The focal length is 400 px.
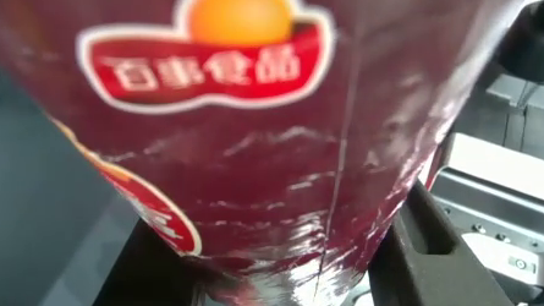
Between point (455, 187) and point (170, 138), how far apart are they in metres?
0.466

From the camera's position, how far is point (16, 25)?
0.034m

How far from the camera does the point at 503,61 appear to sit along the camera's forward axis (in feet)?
1.666

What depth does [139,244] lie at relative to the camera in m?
0.084

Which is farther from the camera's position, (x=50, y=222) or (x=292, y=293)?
(x=50, y=222)

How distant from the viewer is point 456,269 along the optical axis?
7.6cm

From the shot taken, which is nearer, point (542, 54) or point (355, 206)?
point (355, 206)

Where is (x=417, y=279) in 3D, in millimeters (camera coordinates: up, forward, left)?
(-22, 74, -26)

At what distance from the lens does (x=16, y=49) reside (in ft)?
0.119

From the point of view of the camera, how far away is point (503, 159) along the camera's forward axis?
456 millimetres

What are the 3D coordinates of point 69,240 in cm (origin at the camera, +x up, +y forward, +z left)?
(-6.4, 29.2, 15.0)

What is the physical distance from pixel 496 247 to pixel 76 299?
38.5 centimetres

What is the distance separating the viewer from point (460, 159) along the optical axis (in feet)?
1.502

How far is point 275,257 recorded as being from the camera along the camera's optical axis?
0.213 ft

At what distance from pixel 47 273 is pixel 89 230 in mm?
40

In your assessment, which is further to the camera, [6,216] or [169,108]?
[6,216]

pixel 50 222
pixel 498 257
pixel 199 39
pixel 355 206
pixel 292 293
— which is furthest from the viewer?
pixel 498 257

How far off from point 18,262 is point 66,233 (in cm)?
3.7

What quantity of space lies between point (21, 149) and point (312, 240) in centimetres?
34.3

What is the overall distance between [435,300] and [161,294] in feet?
0.158

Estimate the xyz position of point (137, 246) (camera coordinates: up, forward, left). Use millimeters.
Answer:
(-20, 84, 28)

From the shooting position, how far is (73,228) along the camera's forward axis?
0.297 m

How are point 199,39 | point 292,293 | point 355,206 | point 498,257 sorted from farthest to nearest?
point 498,257 > point 292,293 > point 355,206 > point 199,39
